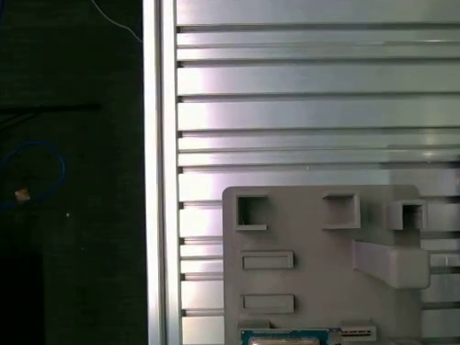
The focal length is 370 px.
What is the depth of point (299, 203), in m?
0.401
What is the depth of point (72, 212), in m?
1.244
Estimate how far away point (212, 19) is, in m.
0.410
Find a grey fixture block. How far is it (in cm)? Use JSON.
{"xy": [399, 266], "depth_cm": 26.2}
